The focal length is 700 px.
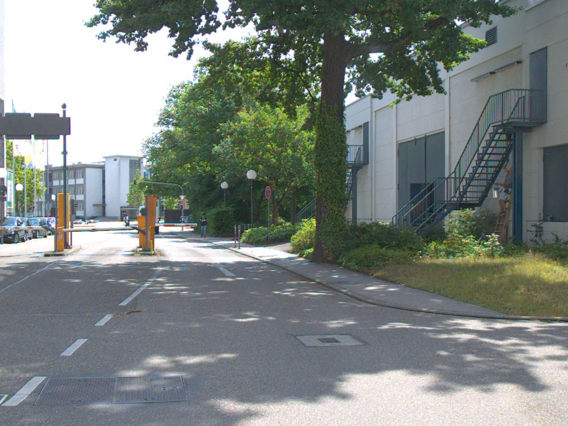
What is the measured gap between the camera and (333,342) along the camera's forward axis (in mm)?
8481

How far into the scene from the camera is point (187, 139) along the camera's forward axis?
69155 mm

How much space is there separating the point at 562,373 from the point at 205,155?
170ft

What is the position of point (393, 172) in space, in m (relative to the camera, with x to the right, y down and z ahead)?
(5.66, -2.01, 36.73)

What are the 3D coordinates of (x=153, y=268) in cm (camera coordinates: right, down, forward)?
(-349, 142, 1859)

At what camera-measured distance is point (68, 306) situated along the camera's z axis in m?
11.0

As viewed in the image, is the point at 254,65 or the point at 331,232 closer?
the point at 331,232

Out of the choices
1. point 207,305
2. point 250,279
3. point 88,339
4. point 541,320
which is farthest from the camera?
point 250,279

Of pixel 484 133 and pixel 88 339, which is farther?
pixel 484 133

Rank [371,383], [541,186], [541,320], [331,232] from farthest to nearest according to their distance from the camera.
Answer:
[541,186]
[331,232]
[541,320]
[371,383]

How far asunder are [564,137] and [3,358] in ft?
61.8

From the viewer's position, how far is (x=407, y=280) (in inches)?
608

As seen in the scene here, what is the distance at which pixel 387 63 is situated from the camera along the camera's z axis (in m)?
25.0

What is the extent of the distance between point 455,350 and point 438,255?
11862 mm

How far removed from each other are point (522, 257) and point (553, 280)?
11.1 ft

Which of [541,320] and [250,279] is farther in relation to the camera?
[250,279]

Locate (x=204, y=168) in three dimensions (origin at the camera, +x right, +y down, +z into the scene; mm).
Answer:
(-7845, -4147, 68431)

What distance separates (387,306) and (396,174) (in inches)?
981

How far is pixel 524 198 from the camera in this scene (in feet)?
79.6

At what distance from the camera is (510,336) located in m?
8.88

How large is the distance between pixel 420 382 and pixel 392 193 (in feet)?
101

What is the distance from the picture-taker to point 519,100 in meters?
24.5

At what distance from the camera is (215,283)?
1492 centimetres
